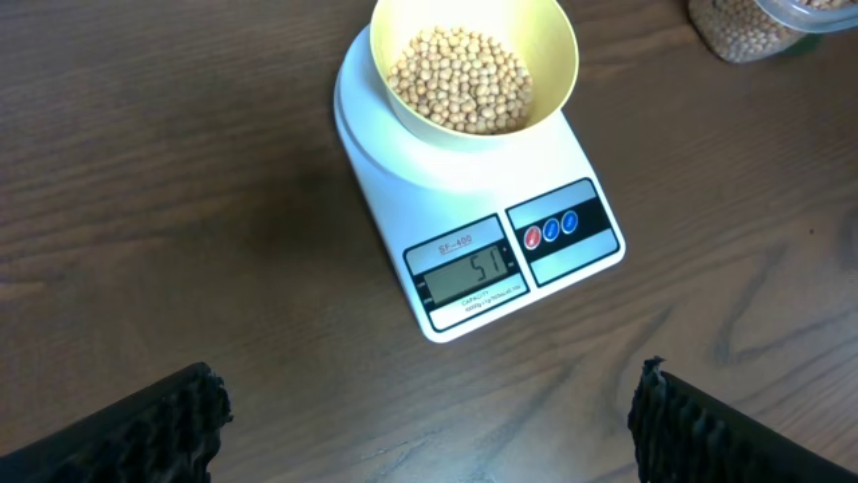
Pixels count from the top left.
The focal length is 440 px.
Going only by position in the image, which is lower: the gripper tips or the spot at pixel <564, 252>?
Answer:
The gripper tips.
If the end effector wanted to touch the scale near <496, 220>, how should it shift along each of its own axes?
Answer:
1.6 in to the right, 1.5 in down and 7.4 in forward.
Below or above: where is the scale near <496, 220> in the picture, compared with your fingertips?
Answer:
Above.
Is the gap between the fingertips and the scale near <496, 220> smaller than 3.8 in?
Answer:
No.
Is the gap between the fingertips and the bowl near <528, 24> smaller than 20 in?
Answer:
Yes.
